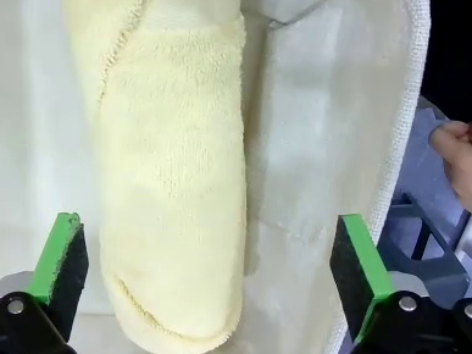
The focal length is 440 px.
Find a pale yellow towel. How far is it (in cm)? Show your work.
Pixel: (168, 134)
Opposite edges: (95, 149), (242, 140)
Apparent span = √((242 - 95)² + (149 - 140)²) = 147 px
Real span ≈ 6.7 cm
Distance = focal length × real span / apparent span = 440 × 6.7 / 147 = 20.1 cm
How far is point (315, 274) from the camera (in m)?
0.208
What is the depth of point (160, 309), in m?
0.213
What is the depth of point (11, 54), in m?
0.226
